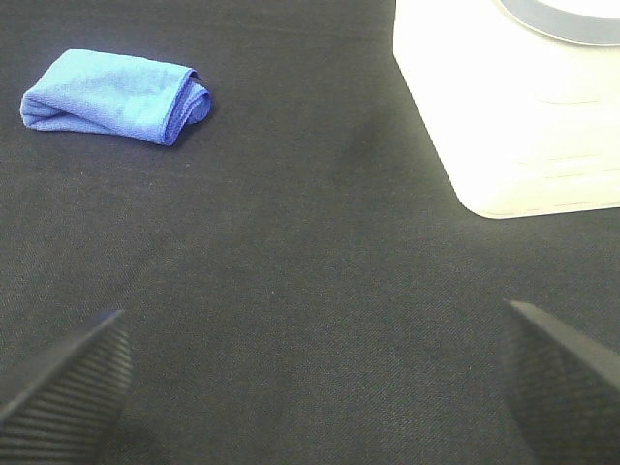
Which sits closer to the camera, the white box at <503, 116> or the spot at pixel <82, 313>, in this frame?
the white box at <503, 116>
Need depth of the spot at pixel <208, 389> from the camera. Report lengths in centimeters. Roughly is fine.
35 centimeters
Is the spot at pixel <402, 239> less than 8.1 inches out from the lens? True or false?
false
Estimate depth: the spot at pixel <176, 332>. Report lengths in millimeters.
377 millimeters
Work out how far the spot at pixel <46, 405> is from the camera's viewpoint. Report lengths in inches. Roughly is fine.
3 inches
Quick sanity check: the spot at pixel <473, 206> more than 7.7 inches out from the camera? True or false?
true
